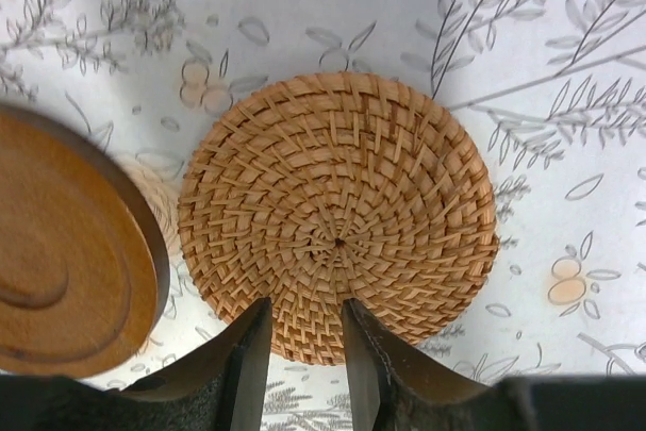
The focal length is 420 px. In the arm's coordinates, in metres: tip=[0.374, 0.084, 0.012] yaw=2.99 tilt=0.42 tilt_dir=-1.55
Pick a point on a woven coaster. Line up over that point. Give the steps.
Woven coaster: at (334, 187)
Going straight down, the gripper lands at: (307, 304)
Error right in the picture ≈ 0.008 m
Error up in the picture ≈ 0.045 m
Picture right, in the arm's axes = (cos(yaw), sin(yaw)) = (cos(2.99), sin(2.99)) = (-0.989, 0.151)
Picture up, in the arm's axes = (-sin(yaw), cos(yaw)) = (-0.151, -0.989)
Move = error right × picture right + error up × picture up = 0.008 × (-0.989, 0.151) + 0.045 × (-0.151, -0.989) = (-0.015, -0.043) m
Goal = tip + move = (0.374, 0.084) + (-0.015, -0.043) = (0.359, 0.041) m
Distance to move = √((-0.015)² + (-0.043)²) = 0.046 m
Lined up already (within 0.02 m)? 0.046 ≥ 0.02, so no
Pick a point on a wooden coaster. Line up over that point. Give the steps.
Wooden coaster: at (67, 261)
Going straight down, the gripper lands at: (307, 304)
Error right in the picture ≈ -0.086 m
Error up in the picture ≈ 0.016 m
Picture right, in the arm's axes = (cos(yaw), sin(yaw)) = (cos(2.99), sin(2.99)) = (-0.989, 0.151)
Picture up, in the arm's axes = (-sin(yaw), cos(yaw)) = (-0.151, -0.989)
Move = error right × picture right + error up × picture up = -0.086 × (-0.989, 0.151) + 0.016 × (-0.151, -0.989) = (0.083, -0.029) m
Goal = tip + move = (0.374, 0.084) + (0.083, -0.029) = (0.457, 0.055) m
Distance to move = √(0.083² + (-0.029)²) = 0.088 m
Lined up already (within 0.02 m)? 0.088 ≥ 0.02, so no
